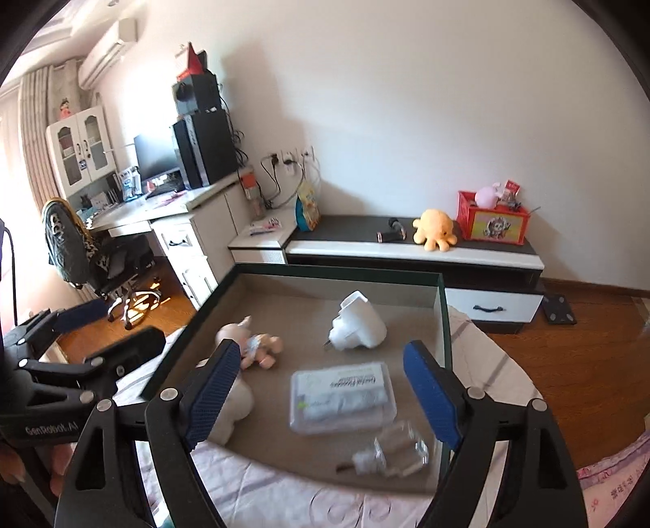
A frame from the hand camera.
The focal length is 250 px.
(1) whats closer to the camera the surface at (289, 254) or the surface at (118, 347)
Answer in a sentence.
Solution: The surface at (118, 347) is closer.
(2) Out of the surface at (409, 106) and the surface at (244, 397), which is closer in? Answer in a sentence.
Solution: Pretty sure it's the surface at (244, 397).
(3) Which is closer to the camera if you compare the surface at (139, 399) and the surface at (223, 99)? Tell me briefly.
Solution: Should be the surface at (139, 399).
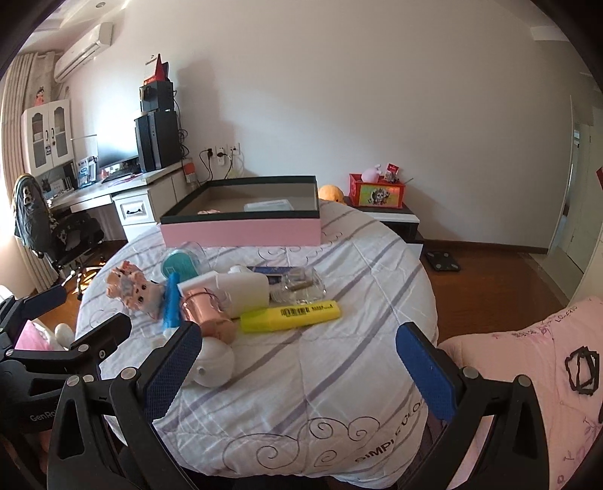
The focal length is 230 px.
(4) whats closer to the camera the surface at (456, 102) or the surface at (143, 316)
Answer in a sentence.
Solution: The surface at (143, 316) is closer.
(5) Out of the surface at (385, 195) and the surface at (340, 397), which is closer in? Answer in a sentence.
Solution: Pretty sure it's the surface at (340, 397).
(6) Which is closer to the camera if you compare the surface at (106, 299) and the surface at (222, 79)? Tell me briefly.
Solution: Should be the surface at (106, 299).
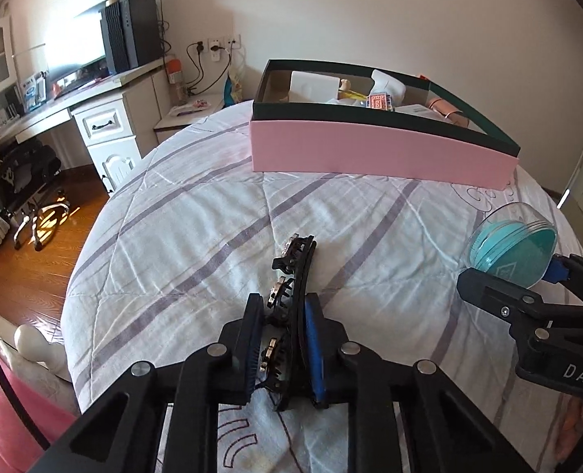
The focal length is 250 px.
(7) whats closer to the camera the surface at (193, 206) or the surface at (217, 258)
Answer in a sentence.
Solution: The surface at (217, 258) is closer.
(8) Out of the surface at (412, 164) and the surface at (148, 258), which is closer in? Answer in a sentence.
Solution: Pretty sure it's the surface at (148, 258).
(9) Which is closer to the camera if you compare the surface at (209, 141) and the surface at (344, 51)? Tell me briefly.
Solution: Should be the surface at (209, 141).
